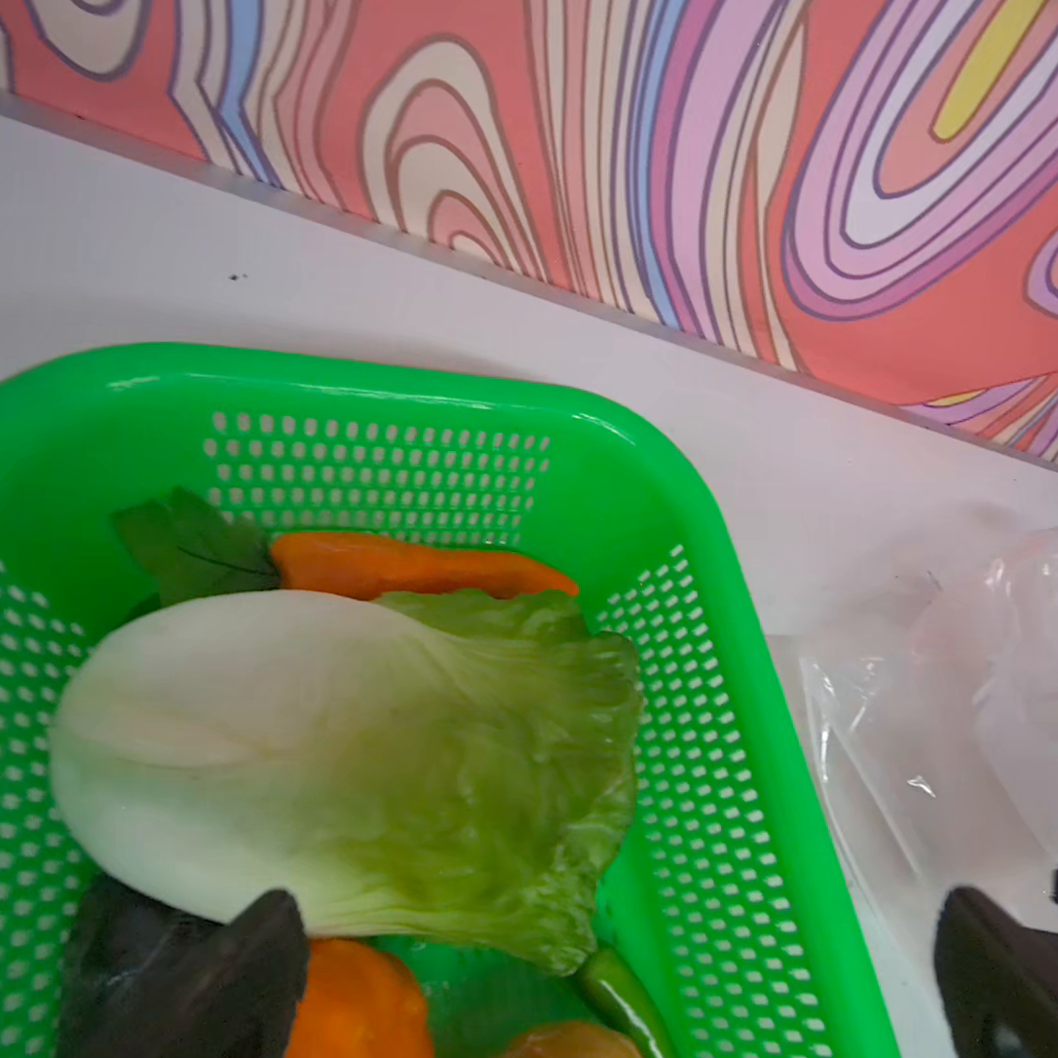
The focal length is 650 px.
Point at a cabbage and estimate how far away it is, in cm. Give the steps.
Pixel: (374, 756)
Edge pixels: (61, 706), (634, 794)
Size in the image = √((634 - 61)² + (794 - 706)²) = 580 px
Actual size ≈ 17.1 cm
Depth = focal length × actual size / size in the image = 650 × 17.1 / 580 = 19.2 cm
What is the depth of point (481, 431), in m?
0.276
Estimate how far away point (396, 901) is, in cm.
19.9
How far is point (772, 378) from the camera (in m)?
0.534
